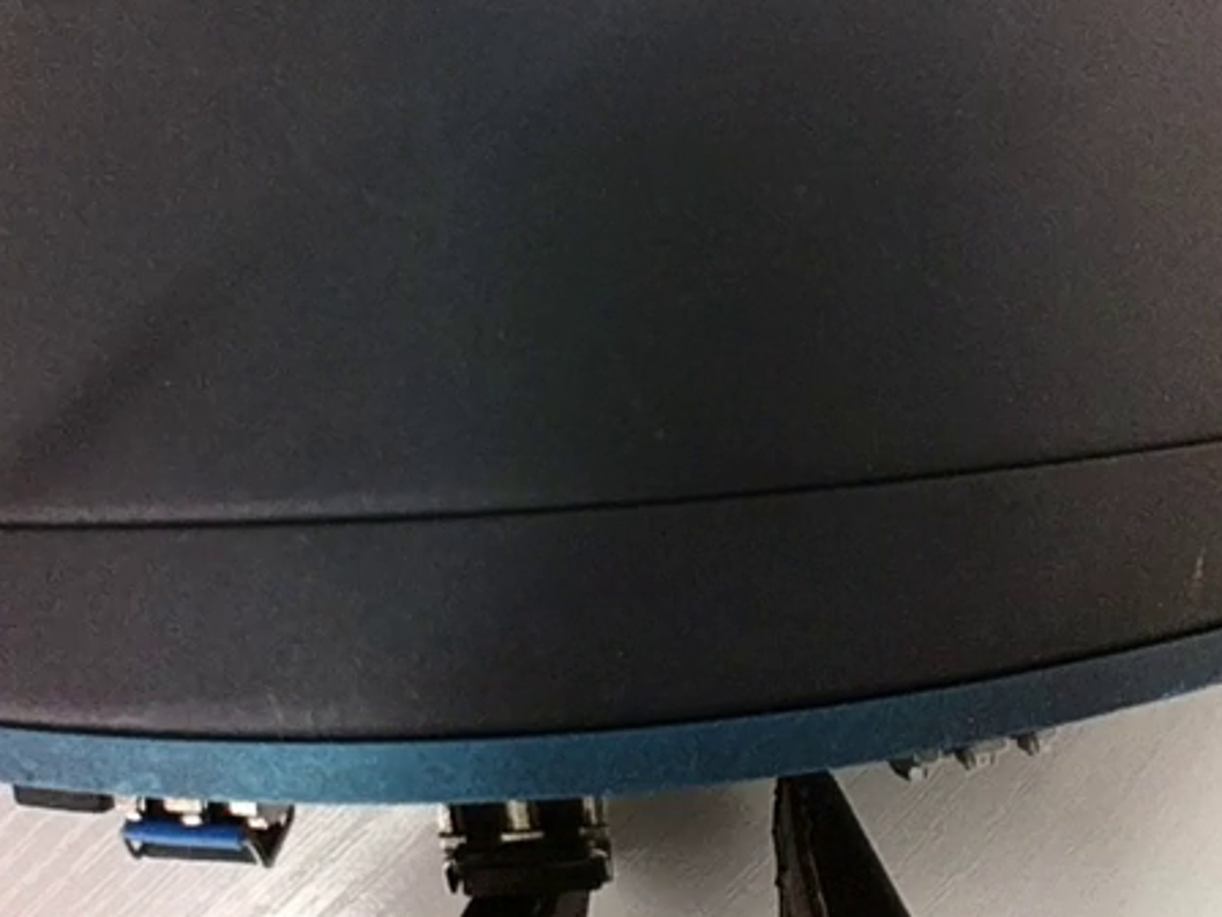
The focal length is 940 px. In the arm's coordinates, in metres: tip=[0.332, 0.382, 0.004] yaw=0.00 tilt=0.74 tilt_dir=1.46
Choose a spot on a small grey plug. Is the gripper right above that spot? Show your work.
Small grey plug: at (527, 847)
Going straight down, the gripper lands at: (673, 810)
Error right in the picture ≈ -0.015 m
Error up in the picture ≈ 0.004 m
Picture right, in the arm's axes = (cos(yaw), sin(yaw)) = (cos(0.00), sin(0.00)) = (1.000, 0.000)
Picture up, in the arm's axes = (-sin(yaw), cos(yaw)) = (0.000, 1.000)
Move = error right · picture right + error up · picture up = -0.015 · (1.000, 0.000) + 0.004 · (0.000, 1.000) = (-0.015, 0.004) m
Goal = tip + move = (0.332, 0.382) + (-0.015, 0.004) = (0.317, 0.386) m
Distance to move = √((-0.015)² + 0.004²) = 0.016 m
Lined up (within 0.02 m)? 0.016 < 0.02, so yes
